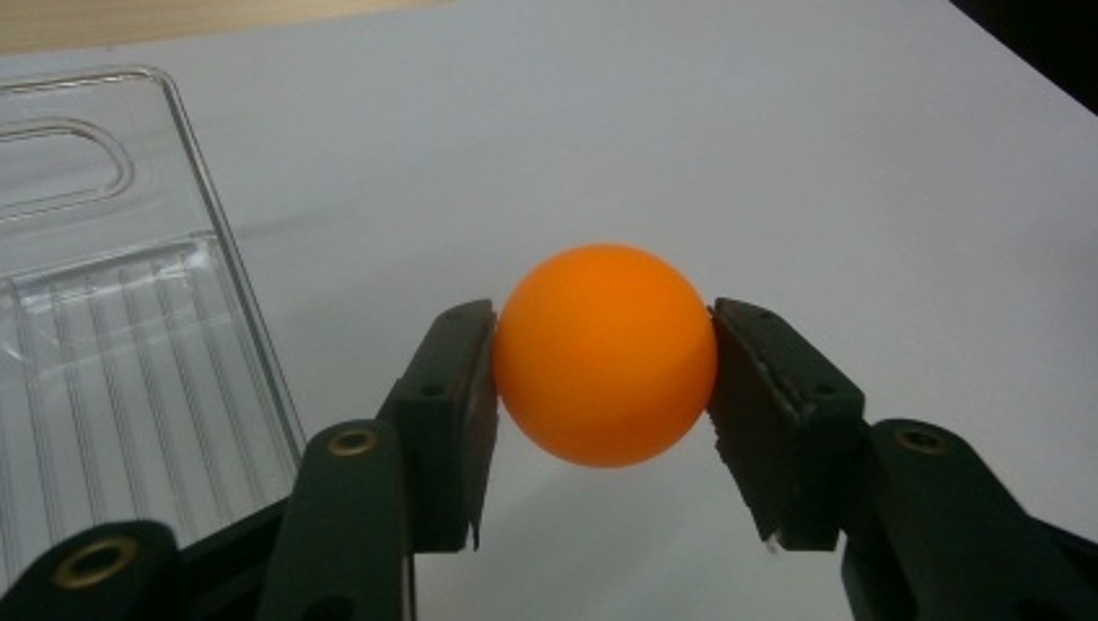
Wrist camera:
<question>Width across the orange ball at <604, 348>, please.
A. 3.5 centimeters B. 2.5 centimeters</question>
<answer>A. 3.5 centimeters</answer>
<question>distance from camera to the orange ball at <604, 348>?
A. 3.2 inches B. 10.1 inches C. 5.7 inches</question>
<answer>A. 3.2 inches</answer>
